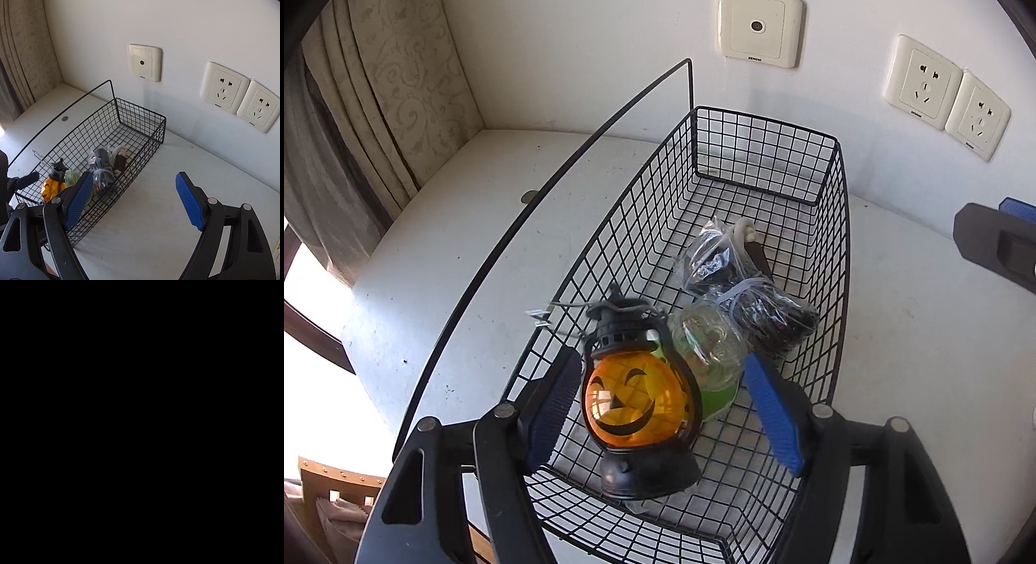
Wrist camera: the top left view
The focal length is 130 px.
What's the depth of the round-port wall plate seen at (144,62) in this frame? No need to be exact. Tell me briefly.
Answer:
The round-port wall plate seen at (144,62) lies at roughly 26 cm from the camera.
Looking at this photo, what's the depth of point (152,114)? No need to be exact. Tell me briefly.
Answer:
Point (152,114) sits 38 cm from the camera.
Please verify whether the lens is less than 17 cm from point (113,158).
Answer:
no
